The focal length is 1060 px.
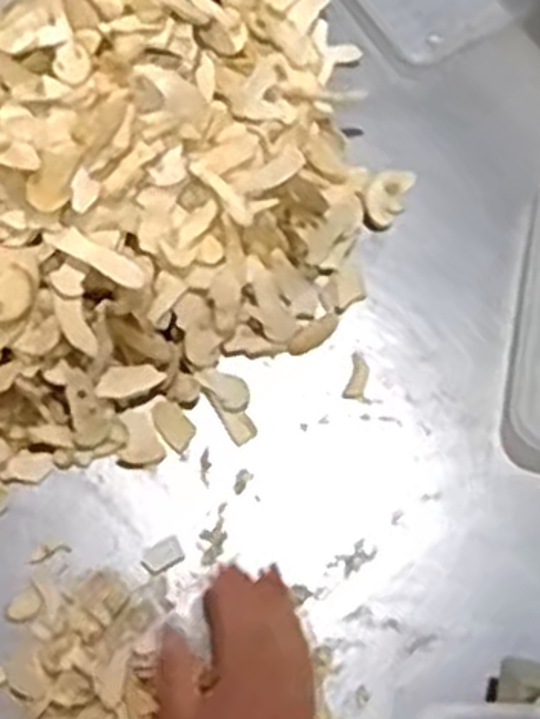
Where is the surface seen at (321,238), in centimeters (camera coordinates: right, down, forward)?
(3.4, -8.0, 70.1)

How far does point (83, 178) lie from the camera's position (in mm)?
621

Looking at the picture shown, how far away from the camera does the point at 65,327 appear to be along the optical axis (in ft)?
2.06

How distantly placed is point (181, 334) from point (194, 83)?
0.16m

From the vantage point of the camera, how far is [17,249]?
631 millimetres

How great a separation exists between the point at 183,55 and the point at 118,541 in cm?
30.3

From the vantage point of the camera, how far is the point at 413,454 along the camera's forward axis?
2.207ft

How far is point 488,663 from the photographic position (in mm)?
627

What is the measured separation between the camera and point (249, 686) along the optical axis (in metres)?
0.54

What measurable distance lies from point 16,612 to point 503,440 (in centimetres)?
31.9

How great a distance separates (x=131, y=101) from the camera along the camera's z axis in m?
0.62

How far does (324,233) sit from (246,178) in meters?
0.07

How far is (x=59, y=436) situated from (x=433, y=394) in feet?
0.79

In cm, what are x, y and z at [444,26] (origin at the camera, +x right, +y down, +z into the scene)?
(12.7, -24.4, 78.3)

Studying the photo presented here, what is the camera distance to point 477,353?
0.70m

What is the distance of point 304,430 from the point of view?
676mm

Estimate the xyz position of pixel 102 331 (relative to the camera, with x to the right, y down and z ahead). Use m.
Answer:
(-0.101, -0.016, 0.633)

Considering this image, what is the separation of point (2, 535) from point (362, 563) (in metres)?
0.22
